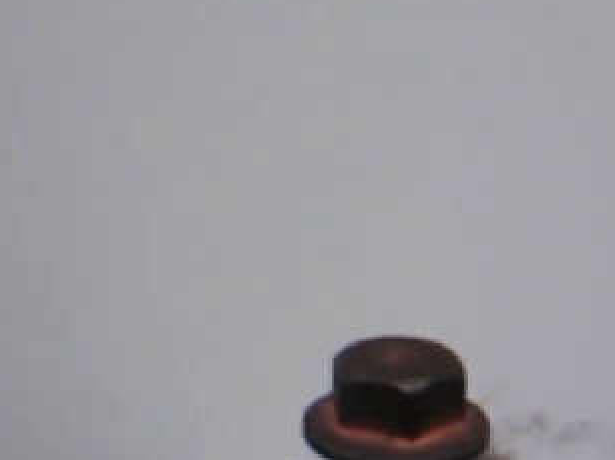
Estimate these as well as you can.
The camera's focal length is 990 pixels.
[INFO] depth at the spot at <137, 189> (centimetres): 79.9
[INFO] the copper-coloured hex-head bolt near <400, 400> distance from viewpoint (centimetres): 10.6
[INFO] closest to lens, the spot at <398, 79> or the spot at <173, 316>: spot at <398, 79>
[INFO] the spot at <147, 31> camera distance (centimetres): 77.6
